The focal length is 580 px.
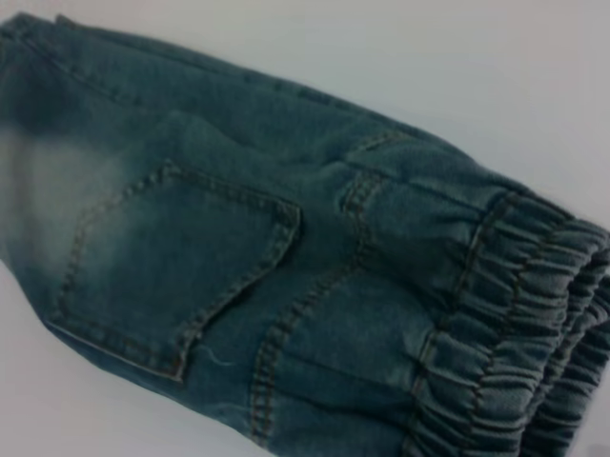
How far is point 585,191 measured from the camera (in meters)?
0.285

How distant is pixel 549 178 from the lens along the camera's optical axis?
29.4cm

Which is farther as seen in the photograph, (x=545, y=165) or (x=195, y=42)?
(x=195, y=42)

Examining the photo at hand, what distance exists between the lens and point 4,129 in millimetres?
410

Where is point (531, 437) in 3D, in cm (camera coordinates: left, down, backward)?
(-9.5, 9.0, -25.2)

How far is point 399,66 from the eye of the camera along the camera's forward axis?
1.191 ft

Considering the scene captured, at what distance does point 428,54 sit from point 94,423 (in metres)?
0.292

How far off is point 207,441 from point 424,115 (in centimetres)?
21.6

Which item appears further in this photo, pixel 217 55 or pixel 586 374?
pixel 217 55

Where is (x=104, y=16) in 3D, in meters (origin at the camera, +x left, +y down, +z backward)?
(0.180, -0.185, -0.506)

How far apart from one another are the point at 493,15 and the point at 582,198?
0.137m

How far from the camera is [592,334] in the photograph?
0.829 feet

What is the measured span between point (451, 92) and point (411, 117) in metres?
0.027

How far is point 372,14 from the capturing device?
39.1cm

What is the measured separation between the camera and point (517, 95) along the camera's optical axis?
0.323 m

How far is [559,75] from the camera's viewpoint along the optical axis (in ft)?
1.047

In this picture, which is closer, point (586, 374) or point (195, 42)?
point (586, 374)
